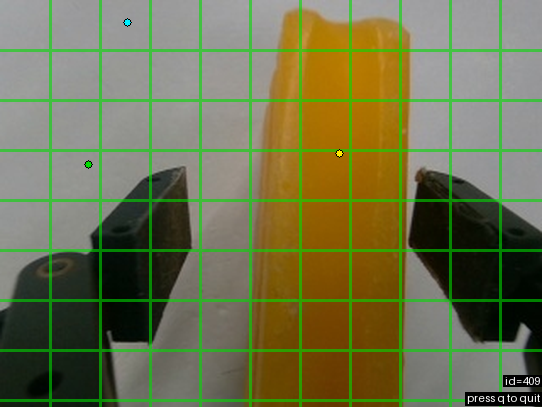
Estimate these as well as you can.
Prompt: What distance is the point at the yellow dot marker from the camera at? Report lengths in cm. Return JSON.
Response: {"estimate_cm": 7.9}

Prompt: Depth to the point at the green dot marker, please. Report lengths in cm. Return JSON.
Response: {"estimate_cm": 14.2}

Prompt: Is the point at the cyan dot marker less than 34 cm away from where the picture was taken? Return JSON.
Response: {"estimate": true}

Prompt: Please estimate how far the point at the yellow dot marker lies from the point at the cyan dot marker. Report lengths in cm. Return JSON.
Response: {"estimate_cm": 12.0}

